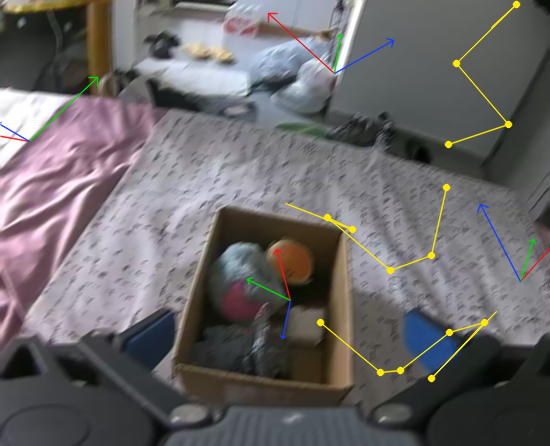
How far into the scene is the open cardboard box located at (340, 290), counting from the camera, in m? Around 0.344 m.
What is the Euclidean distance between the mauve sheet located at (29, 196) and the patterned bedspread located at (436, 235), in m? My estimate is 0.674 m.
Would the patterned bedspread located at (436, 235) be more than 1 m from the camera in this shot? No.
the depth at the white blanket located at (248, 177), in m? About 0.557 m from the camera.
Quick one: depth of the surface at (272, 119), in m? Roughly 1.491 m.
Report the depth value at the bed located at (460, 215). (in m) Close to 0.585 m.
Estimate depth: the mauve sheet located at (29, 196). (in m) Roughly 0.457 m from the viewpoint.
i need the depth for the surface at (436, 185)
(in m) Depth: 0.635 m.
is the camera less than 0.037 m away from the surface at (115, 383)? No.
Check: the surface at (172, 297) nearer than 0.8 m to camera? Yes.
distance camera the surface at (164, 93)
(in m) I'd estimate 1.338 m.
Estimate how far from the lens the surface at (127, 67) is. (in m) Roughly 1.575 m.
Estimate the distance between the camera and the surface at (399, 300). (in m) Approximately 0.442 m.
